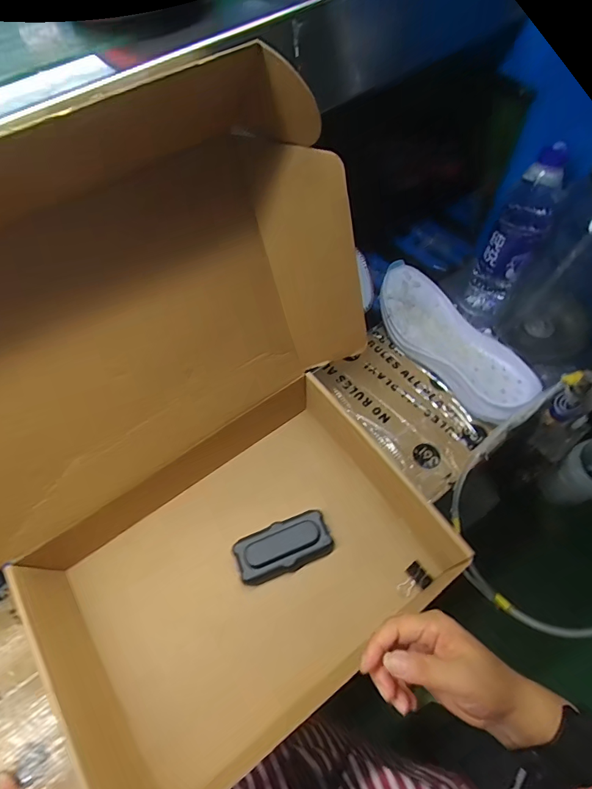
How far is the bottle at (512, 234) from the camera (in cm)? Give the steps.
Opposite edges: (562, 141), (473, 325)
Actual size ≈ 27.5 cm
Size in pixels = sqrt((562 - 473)^2 + (325 - 141)^2) = 204 px
Focal length ≈ 420 px
Depth = focal length * actual size / size in pixels = 420 * 27.5 / 204 = 56.6 cm
